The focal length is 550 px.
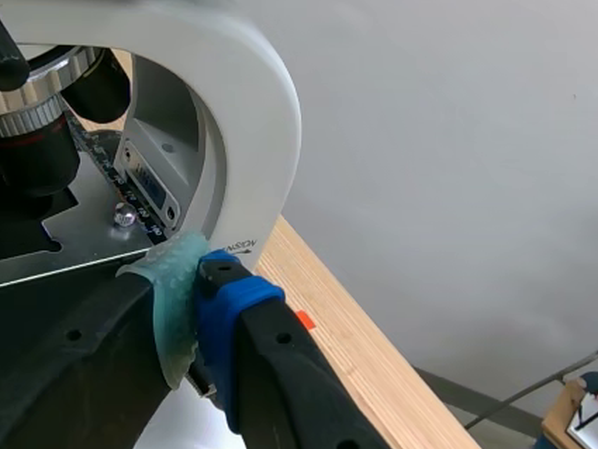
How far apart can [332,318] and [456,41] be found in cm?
64.7

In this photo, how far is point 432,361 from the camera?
1.464 metres

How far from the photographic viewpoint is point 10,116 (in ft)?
0.435

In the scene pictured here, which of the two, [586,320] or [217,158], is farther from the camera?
[586,320]

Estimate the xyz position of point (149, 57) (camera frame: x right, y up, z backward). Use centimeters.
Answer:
(-3.8, 4.3, -14.1)

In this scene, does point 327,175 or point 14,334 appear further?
point 327,175

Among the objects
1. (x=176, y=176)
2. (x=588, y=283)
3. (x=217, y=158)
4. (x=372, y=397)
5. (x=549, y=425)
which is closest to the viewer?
(x=217, y=158)

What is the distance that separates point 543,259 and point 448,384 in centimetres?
47.6

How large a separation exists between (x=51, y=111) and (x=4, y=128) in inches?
0.50

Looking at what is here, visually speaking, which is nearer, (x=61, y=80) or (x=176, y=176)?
(x=61, y=80)

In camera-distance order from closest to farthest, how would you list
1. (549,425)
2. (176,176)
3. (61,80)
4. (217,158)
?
(61,80) < (217,158) < (176,176) < (549,425)

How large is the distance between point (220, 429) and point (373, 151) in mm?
856

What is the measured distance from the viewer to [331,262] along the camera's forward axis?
1279 mm

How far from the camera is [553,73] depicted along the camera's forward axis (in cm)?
99.3

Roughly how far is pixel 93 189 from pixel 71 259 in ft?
0.133

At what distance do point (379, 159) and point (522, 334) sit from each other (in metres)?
0.614

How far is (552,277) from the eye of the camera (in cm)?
126.4

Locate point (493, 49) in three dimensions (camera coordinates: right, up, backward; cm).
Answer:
(32.3, 29.1, -97.2)

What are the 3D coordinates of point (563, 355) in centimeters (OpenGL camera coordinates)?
(65.7, -32.8, -141.0)

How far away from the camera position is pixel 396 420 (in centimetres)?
44.6

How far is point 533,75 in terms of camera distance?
0.996 metres

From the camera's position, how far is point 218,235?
0.213 meters

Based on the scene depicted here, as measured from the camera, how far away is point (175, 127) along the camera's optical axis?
234 mm
